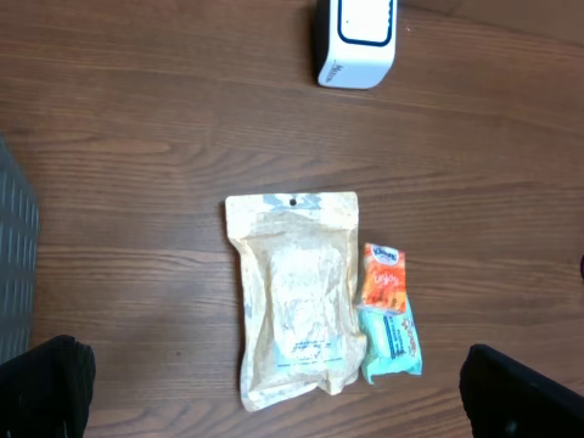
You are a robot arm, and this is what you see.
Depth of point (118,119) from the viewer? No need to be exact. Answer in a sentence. As far as I can tell, point (118,119) is 436 mm from the camera.
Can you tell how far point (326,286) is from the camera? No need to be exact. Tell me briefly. Point (326,286) lies at roughly 443 mm from the camera.
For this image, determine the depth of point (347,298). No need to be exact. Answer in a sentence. Seen from the camera, point (347,298) lies at a depth of 448 mm.
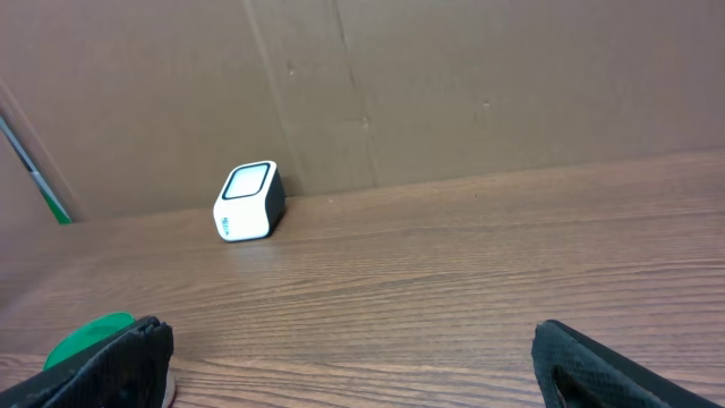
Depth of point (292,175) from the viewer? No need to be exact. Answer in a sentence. As far as I can tell, point (292,175) is 700 mm from the camera.
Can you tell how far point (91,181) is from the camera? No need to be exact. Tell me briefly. Point (91,181) lies at roughly 859 mm from the camera.
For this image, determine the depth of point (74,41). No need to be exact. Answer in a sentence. Seen from the camera, point (74,41) lies at a depth of 687 mm.
